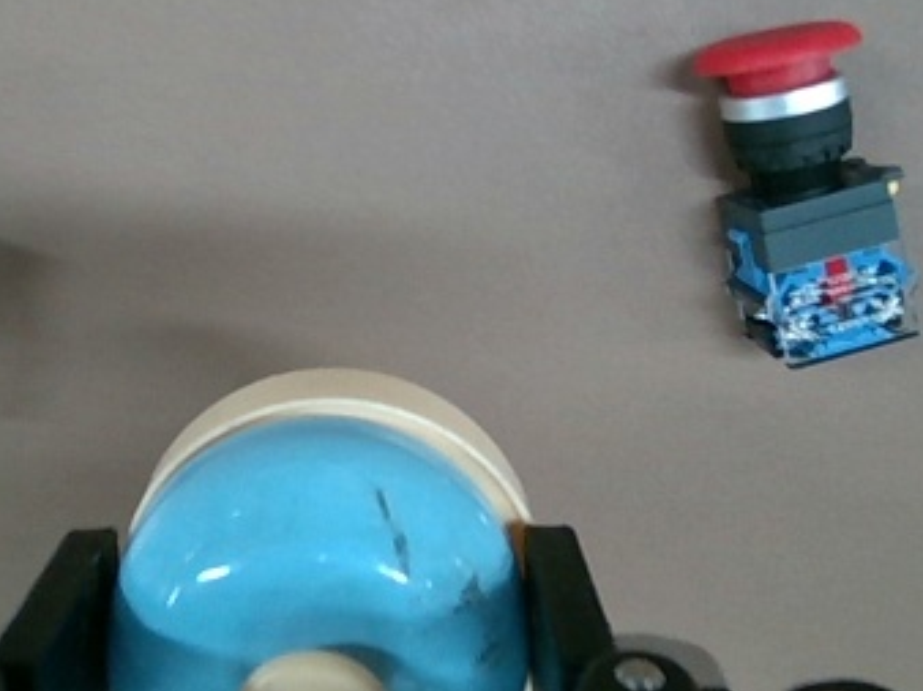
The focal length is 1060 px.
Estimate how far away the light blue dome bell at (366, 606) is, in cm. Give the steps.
Real span: about 5.2 cm
Edges: (116, 606), (522, 606)
Span in the image = 522 - 116 = 406 px
Depth = focal length * real span / span in the image = 1060 * 5.2 / 406 = 13.6 cm
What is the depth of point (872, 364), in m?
0.279
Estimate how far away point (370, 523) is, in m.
0.131
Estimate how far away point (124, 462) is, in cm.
27.4
